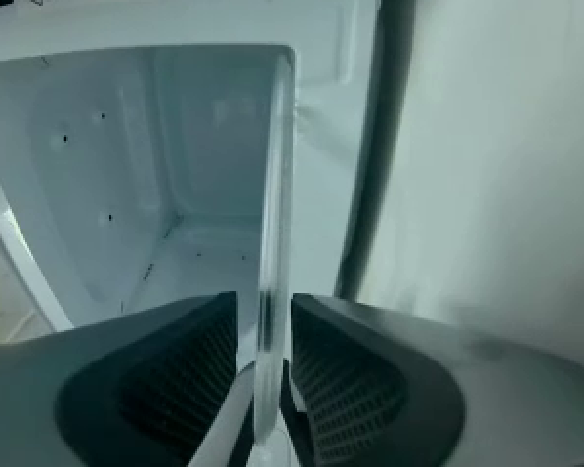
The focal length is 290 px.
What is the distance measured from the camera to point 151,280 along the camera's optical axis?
36.3 cm

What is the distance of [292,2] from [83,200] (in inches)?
10.49

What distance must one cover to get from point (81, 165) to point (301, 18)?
256 mm

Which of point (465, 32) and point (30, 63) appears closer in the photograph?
point (465, 32)

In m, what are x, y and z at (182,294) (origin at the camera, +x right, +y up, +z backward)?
(-0.137, -0.081, -0.370)

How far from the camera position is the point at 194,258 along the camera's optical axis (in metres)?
0.420

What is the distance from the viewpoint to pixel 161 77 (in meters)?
0.313

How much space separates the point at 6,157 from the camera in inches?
5.10

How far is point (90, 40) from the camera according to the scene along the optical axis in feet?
0.281

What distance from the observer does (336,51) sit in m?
0.095

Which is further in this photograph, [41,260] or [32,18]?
[41,260]

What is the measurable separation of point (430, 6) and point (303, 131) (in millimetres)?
69

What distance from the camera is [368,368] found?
7.8cm

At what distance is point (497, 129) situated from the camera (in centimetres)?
6.5

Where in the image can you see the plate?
[276, 194]

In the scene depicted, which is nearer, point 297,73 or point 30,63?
point 297,73

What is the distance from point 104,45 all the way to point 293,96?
0.082 meters

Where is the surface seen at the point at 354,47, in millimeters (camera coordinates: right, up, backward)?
(25, 67, -94)
